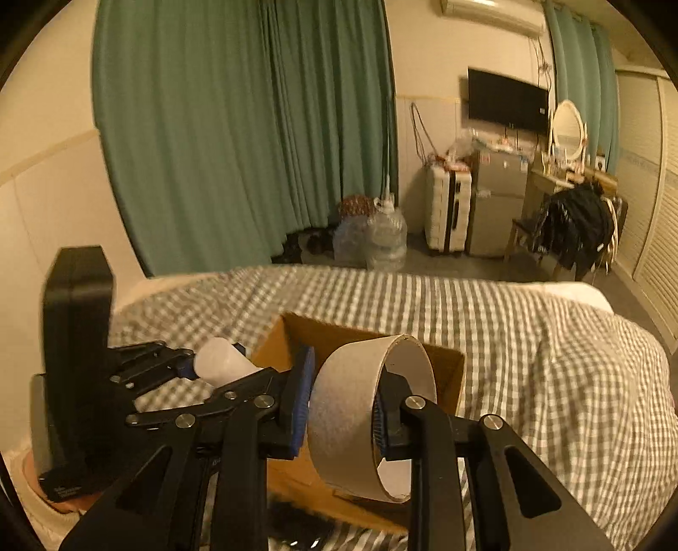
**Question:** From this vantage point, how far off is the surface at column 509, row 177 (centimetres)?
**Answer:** Approx. 139.5 centimetres

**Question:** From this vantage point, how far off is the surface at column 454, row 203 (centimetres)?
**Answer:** Approx. 155.8 centimetres

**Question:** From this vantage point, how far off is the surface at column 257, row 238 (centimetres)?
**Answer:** Approx. 161.2 centimetres

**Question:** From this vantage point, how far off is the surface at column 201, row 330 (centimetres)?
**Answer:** Approx. 38.8 centimetres

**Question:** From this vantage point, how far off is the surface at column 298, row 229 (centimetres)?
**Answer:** Approx. 226.5 centimetres

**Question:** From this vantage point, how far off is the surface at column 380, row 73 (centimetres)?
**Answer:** Approx. 152.6 centimetres

